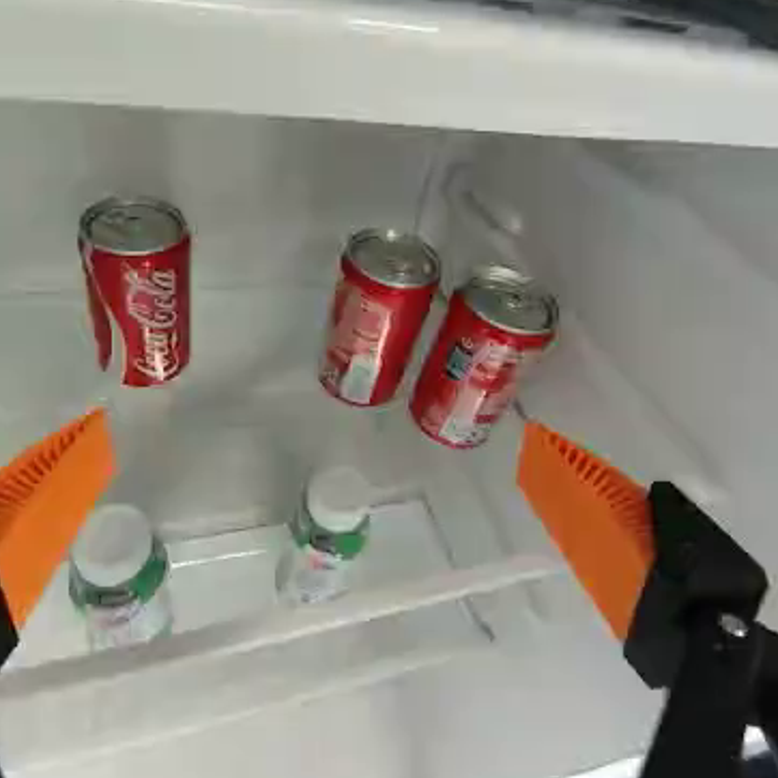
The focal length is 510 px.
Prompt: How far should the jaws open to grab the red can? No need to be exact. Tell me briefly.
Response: Somewhere near 54 millimeters.

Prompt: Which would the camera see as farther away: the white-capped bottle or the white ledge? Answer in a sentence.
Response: I'd go with the white-capped bottle.

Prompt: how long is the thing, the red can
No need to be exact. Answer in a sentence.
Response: That's around 109 millimeters.

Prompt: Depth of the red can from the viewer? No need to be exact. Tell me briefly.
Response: Roughly 272 millimeters.

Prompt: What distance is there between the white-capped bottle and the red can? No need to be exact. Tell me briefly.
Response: approx 148 millimeters

